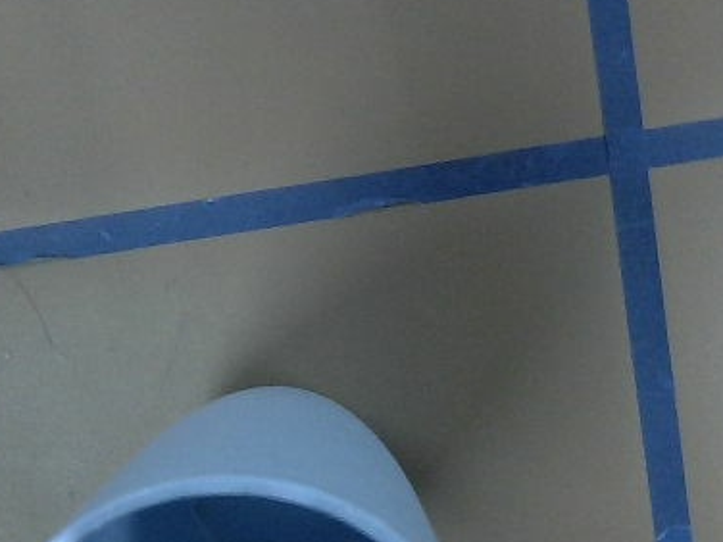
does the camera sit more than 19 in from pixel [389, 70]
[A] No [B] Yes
[A] No
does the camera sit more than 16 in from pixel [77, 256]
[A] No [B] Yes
[A] No
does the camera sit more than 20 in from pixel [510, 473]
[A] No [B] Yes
[A] No
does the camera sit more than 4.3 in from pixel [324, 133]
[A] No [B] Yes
[B] Yes
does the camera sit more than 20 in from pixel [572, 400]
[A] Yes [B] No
[B] No
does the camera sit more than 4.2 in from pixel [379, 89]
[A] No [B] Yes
[B] Yes
